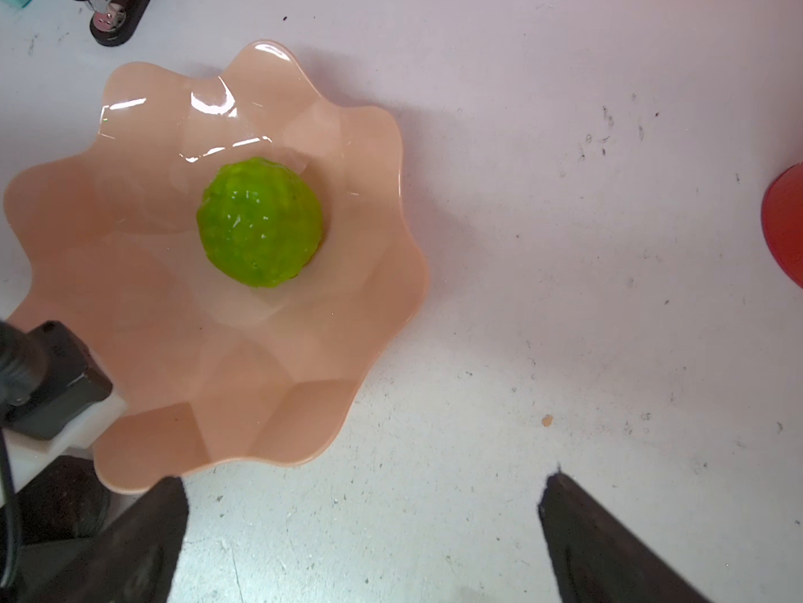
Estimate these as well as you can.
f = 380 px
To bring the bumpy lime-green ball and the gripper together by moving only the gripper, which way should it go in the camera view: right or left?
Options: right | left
left
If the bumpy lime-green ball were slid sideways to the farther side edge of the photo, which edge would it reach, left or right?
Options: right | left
right
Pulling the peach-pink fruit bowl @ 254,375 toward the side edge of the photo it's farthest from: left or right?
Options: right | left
right
